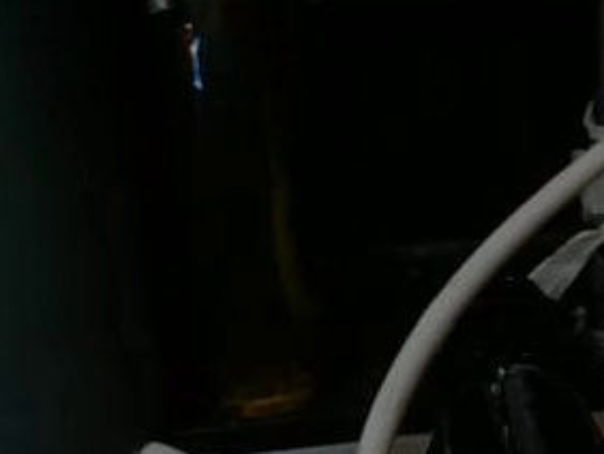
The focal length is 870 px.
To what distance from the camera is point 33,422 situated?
39.8cm

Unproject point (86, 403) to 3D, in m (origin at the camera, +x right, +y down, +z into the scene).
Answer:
(-0.096, 0.080, 0.406)

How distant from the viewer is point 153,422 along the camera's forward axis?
0.433 m

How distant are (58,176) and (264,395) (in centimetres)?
15.2

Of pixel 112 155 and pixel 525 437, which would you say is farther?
pixel 112 155

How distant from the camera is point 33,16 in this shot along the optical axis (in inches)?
14.39

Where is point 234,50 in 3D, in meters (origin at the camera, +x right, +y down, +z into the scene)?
(-0.029, -0.080, 0.407)

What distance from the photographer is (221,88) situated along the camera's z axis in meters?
0.409

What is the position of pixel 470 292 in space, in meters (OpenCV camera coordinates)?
(0.062, 0.024, 0.315)

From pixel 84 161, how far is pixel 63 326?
7.2cm

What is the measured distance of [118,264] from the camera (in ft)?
1.339

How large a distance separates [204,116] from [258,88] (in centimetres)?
2.8

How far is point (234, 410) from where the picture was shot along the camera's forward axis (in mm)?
454

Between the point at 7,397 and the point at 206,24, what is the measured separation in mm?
186

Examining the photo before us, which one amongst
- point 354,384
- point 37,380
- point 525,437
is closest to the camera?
point 525,437

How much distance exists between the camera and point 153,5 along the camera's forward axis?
273 mm

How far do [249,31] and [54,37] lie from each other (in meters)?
0.085

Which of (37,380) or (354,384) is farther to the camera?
(354,384)

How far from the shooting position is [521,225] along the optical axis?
1.054ft

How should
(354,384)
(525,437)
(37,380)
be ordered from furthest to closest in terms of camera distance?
(354,384) → (37,380) → (525,437)

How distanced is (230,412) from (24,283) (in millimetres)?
128

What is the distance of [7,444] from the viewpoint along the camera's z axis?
15.73 inches
